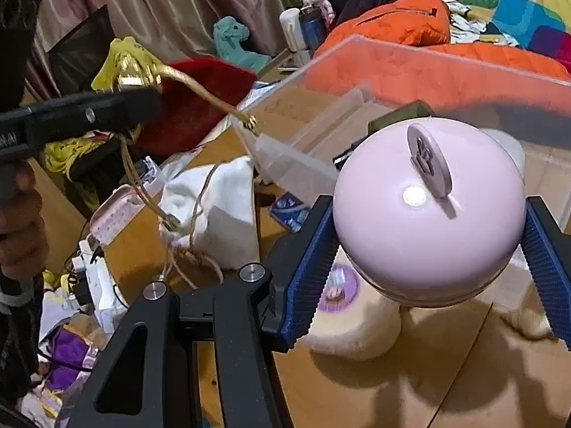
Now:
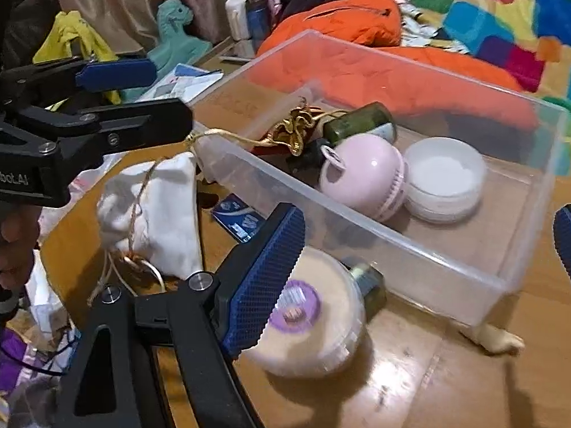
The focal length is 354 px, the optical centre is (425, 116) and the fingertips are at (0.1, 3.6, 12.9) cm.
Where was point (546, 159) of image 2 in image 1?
out of view
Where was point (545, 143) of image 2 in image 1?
out of view
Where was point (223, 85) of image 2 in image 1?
[276, 92]
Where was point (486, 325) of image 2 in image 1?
[525, 310]
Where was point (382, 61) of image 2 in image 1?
[429, 60]
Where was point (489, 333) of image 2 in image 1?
[528, 318]
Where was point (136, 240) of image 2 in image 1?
[197, 236]
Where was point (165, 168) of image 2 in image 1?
[224, 171]
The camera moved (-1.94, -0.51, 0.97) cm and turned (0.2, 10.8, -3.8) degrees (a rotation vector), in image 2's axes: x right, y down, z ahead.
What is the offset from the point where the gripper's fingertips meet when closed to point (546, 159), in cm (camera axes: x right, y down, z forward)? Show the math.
Match in image 1: out of view, so can't triangulate
Estimated depth ~ 22.8 cm
Right of the camera ~ 8.2 cm
Down from the camera ~ 2.9 cm
From the fingertips = (right, down, depth) - fingertips = (8.2, 2.9, 22.8) - (0.1, 3.6, 12.9) = (8.1, -0.7, 9.9) cm
Between the fingers? no
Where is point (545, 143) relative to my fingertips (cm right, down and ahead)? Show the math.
Match in image 1: out of view, so can't triangulate
Estimated depth ~ 27.7 cm
Right of the camera ~ 9.8 cm
Down from the camera ~ 2.2 cm
From the fingertips = (right, down, depth) - fingertips = (9.8, 2.2, 27.7) - (0.1, 3.6, 12.9) = (9.7, -1.4, 14.8) cm
Between the fingers? no
